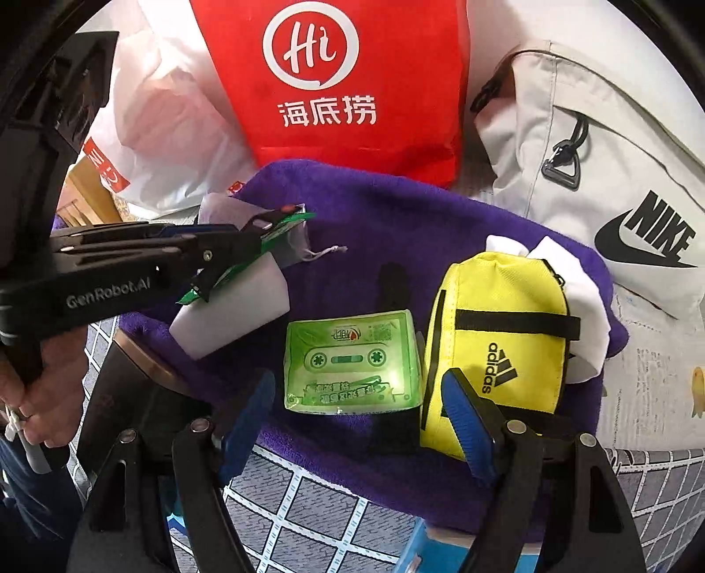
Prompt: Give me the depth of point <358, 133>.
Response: Looks like 203 mm.

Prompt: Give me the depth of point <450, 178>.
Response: Looks like 219 mm.

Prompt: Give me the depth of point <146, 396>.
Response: Looks like 114 mm.

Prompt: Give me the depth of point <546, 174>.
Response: Looks like 154 mm.

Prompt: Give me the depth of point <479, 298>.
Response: Looks like 122 mm.

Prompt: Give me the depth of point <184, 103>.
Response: Looks like 193 mm.

